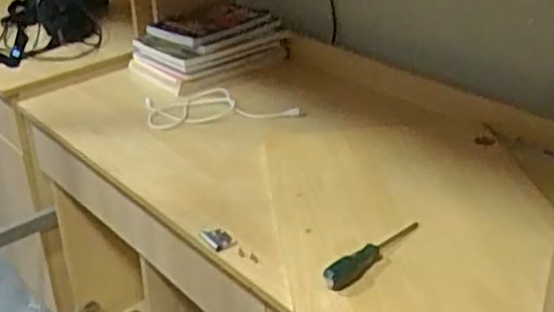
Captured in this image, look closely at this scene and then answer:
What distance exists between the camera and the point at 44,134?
139.1cm

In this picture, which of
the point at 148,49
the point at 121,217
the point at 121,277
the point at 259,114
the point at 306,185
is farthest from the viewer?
the point at 121,277

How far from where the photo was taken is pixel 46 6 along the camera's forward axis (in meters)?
1.90

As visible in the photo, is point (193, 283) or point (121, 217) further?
point (121, 217)

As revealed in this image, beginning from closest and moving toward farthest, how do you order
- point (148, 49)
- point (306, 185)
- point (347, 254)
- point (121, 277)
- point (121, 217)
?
point (347, 254) → point (306, 185) → point (121, 217) → point (148, 49) → point (121, 277)

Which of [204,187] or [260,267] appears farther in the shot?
[204,187]

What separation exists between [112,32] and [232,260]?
1028 mm

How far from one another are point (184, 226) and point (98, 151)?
11.60 inches

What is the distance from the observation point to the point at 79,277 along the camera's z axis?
1.73 meters

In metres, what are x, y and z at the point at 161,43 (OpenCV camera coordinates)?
(-0.247, -0.241, 1.494)

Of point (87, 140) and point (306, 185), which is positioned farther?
point (87, 140)

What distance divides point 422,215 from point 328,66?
546 millimetres

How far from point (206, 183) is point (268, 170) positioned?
4.08 inches

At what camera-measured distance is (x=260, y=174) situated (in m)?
1.15

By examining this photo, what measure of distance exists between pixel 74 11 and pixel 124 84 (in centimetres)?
47.3

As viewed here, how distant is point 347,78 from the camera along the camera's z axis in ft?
4.84

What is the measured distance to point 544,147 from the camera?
120.0 cm

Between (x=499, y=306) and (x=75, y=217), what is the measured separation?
1074 mm

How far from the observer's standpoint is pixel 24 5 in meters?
1.92

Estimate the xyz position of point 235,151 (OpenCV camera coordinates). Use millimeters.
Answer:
(-72, -8, 1238)

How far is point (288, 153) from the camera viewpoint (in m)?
1.22

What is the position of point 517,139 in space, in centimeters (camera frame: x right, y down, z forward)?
(40.7, -2.9, 124.2)

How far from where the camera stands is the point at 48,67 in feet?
5.26
